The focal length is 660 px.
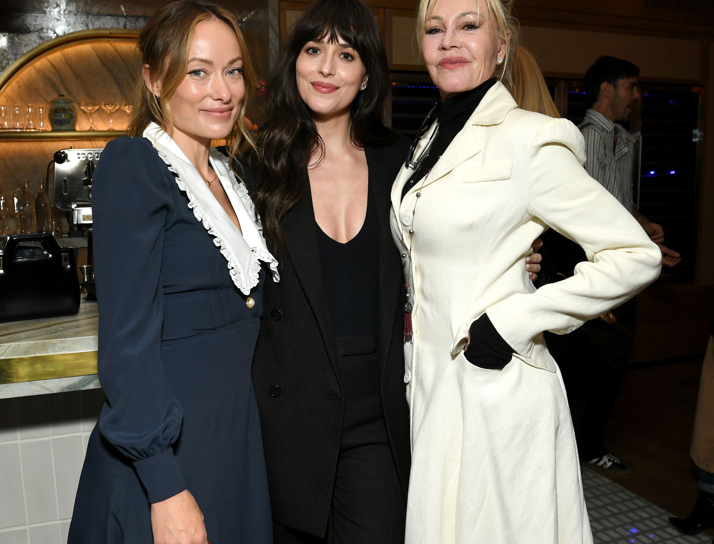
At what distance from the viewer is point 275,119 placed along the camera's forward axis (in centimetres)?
190

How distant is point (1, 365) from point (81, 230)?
298 cm

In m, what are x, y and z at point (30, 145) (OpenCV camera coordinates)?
(-2.52, -0.97, 4.99)

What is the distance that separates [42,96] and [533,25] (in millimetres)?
3867

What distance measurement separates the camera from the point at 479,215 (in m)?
1.53

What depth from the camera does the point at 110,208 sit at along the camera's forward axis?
1290 mm

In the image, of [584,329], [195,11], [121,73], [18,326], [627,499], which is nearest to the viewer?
[195,11]

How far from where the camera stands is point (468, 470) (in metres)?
1.57

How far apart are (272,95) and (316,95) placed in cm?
18

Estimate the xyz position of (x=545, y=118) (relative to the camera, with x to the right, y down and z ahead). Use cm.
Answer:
(44, -36, 152)

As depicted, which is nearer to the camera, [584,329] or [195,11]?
[195,11]

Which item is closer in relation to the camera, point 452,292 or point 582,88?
point 452,292

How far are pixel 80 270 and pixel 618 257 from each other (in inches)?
73.8

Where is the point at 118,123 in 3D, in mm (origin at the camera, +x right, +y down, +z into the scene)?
(-1862, -1159, 5069)

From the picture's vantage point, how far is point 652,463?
3.97 m

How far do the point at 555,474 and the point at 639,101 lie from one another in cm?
381

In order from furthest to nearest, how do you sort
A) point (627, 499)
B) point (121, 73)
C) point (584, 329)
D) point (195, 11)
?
point (121, 73)
point (627, 499)
point (584, 329)
point (195, 11)

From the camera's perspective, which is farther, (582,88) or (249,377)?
(582,88)

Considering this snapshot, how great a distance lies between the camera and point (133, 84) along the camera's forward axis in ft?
17.5

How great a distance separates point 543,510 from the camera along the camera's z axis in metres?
1.56

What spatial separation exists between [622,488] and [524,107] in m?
2.55

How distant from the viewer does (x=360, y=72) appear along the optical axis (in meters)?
1.84

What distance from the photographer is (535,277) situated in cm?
181
